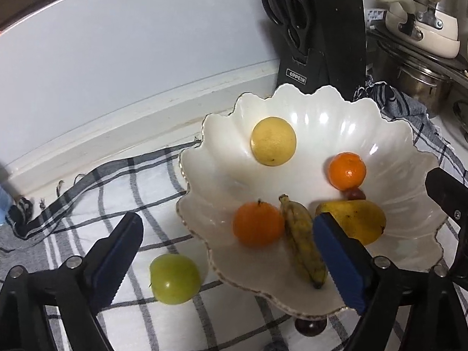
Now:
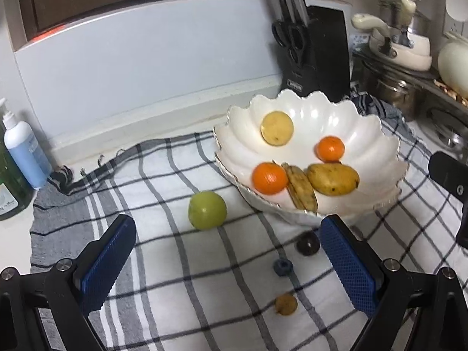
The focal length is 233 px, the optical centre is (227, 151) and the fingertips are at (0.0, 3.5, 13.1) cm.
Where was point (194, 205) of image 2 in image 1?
[155, 277]
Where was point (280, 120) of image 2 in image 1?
[277, 131]
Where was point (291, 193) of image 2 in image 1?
[292, 252]
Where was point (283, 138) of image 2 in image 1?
[282, 157]
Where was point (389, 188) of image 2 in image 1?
[423, 226]
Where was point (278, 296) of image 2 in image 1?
out of view
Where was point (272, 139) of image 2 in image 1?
[266, 159]
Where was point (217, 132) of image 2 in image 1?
[185, 160]
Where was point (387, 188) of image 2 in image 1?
[421, 226]
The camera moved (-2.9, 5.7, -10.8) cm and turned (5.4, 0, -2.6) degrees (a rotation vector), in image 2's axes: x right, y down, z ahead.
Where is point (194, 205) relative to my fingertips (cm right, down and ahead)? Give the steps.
In image 1: (155, 277)
Lens distortion: too large to triangulate
Depth ≈ 26.3 cm
Right of the camera ≈ -3.8 cm
Down from the camera ≈ 6.3 cm
Offset = (right, down, depth) - fingertips = (-3.8, 6.3, 26.3) - (0.0, 3.5, 13.1) = (-3.8, 2.8, 13.2) cm
Between the fingers? no
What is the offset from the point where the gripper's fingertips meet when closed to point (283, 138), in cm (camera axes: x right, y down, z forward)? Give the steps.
In image 1: (282, 157)
Lens distortion: small
Corrected for the turn = (282, 157) rotated by (-5.4, 0, 2.6) degrees = (282, 182)
Disparity in y = 182 - 138 = 44 px
Pixels from centre = 182 - 151 = 31 px
Depth = (focal length * move down - pixels from centre * move ahead) / disparity = (233 * 5.7 - 31 * (-10.8)) / 44 = (1328.1 - (-334.8)) / 44 = 1662.9 / 44 = 37.8 cm
Right of the camera ≈ 9.3 cm
Down from the camera ≈ -2.1 cm
Offset = (right, down, depth) - fingertips = (9.3, -2.1, 37.8) - (0.0, 3.5, 13.1) = (9.3, -5.6, 24.7) cm
Between the fingers? no
